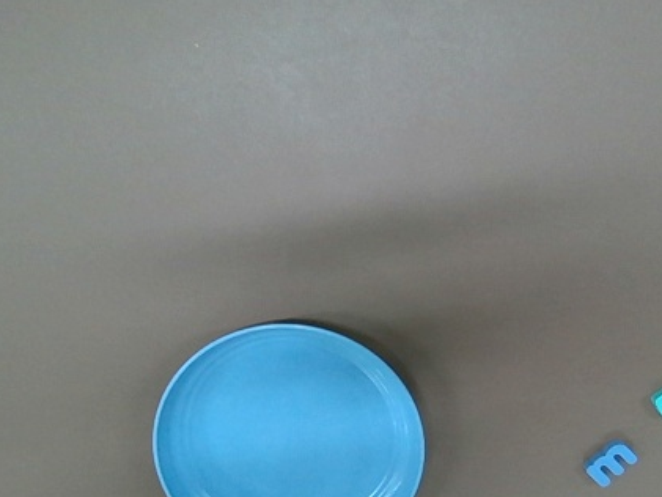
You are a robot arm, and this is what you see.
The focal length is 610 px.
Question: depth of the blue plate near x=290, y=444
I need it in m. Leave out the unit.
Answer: 0.455

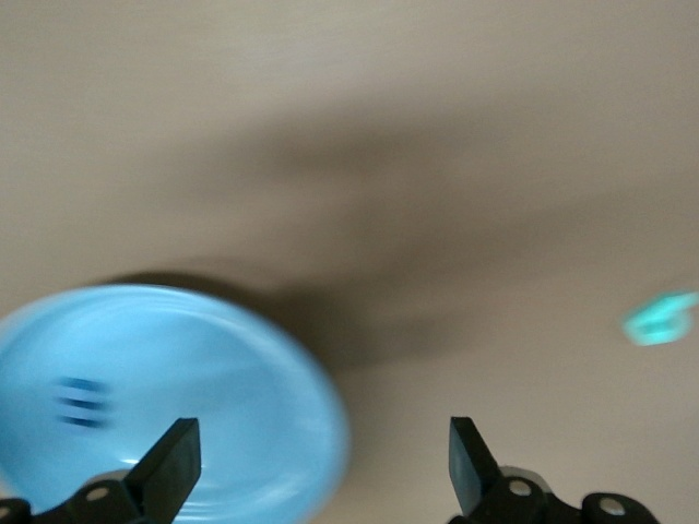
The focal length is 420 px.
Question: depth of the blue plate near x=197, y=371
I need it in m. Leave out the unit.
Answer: 0.243

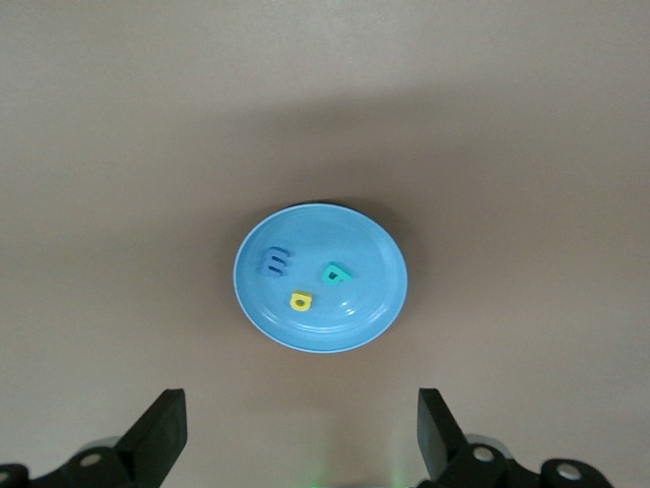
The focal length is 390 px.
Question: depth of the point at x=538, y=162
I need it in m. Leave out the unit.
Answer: 0.404

